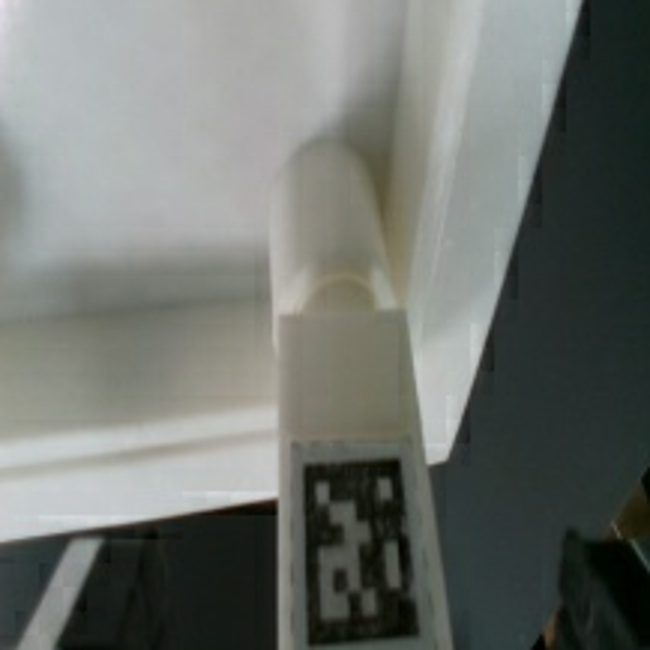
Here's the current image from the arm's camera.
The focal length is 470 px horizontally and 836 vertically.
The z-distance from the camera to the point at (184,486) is fifteen centimetres.
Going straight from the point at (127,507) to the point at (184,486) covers two centimetres.
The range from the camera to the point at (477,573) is twenty-nine centimetres.
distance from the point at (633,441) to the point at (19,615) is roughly thirty-one centimetres
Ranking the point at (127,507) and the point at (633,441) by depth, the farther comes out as the point at (633,441).
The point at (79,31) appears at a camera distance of eleven centimetres.
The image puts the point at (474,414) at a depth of twenty-one centimetres.
